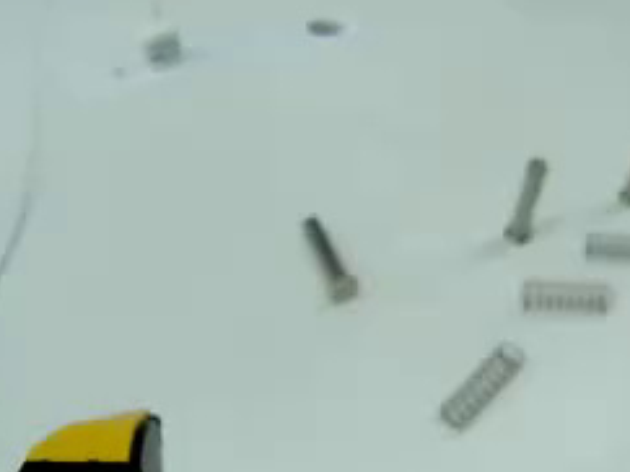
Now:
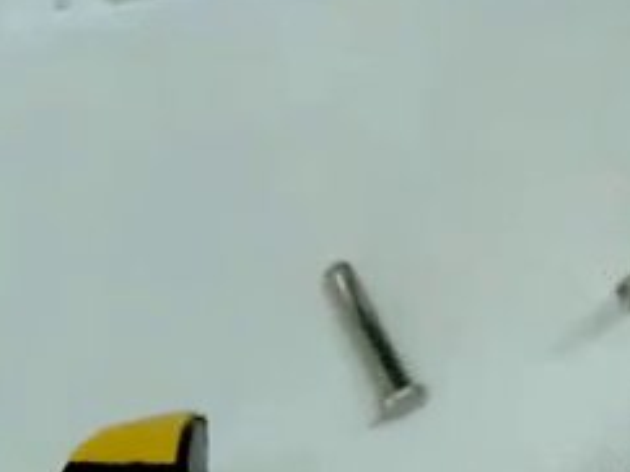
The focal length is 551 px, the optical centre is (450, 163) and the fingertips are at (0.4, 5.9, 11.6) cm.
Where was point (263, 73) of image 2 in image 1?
[268, 111]
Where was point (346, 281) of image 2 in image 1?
[313, 226]
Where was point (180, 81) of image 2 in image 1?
[209, 121]
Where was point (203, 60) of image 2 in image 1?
[225, 106]
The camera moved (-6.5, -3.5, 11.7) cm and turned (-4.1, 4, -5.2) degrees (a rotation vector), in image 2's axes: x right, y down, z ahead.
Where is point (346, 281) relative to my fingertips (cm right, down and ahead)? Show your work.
Same point in image 1: (313, 226)
Lens distortion: small
With the camera's turn undone = (313, 226) rotated by (4.1, -4, 5.2) degrees = (269, 173)
Parallax in y = 173 - 281 = -108 px
Pixels from centre = 173 - 163 = 10 px
Depth = (focal length × move down - pixels from centre × move ahead) / parallax = (551 × (-3.5) - 10 × 11.7) / (-108) = (-1928.5 - 117) / (-108) = -2045.5 / (-108) = 18.9 cm
Right of the camera ≈ -3.7 cm
Down from the camera ≈ 4.2 cm
Offset = (right, down, depth) - fingertips = (-3.7, 4.2, 18.9) - (0.4, 5.9, 11.6) = (-4.1, -1.7, 7.3) cm
Between the fingers? no
